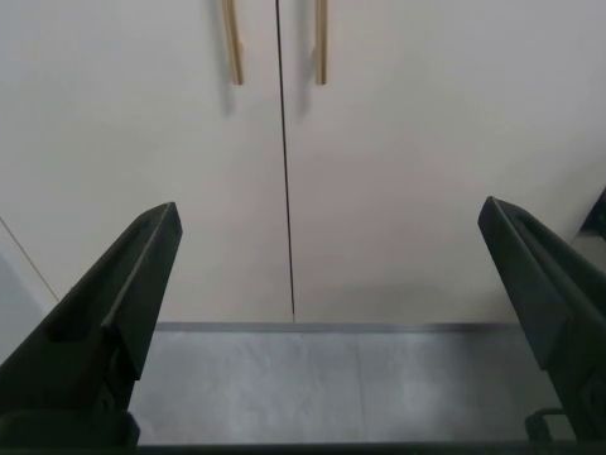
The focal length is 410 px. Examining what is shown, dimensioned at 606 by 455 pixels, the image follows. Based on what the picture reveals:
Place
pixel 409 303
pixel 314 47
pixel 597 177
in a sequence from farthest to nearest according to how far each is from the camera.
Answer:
pixel 409 303 → pixel 597 177 → pixel 314 47

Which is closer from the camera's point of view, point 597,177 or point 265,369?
point 597,177

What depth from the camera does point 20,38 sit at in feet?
1.19

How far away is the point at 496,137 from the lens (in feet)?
1.41

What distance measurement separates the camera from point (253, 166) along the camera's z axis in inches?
17.81

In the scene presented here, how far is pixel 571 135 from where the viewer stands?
429 millimetres

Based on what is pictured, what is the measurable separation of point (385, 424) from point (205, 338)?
1.143 feet

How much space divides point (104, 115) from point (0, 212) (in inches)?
8.71

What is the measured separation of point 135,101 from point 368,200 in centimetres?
27.1

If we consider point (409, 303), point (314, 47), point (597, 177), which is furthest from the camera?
point (409, 303)

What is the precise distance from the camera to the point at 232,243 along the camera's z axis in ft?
1.75

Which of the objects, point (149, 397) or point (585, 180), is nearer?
point (585, 180)

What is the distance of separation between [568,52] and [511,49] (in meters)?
0.05

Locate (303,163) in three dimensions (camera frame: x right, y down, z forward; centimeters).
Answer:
(0.1, -7.0, 45.1)

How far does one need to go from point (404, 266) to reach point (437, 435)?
311 millimetres

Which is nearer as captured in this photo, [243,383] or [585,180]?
[585,180]

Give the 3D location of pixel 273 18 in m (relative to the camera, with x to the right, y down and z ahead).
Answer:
(-0.025, -0.178, 0.351)

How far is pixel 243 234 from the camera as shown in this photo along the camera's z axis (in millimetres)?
522

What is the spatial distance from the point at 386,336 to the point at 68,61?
0.64 meters

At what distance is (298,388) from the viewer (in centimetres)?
69.9

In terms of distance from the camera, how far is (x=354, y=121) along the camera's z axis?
417 millimetres

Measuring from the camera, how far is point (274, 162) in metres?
0.45

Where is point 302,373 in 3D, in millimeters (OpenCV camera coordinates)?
(-1, 255, 713)
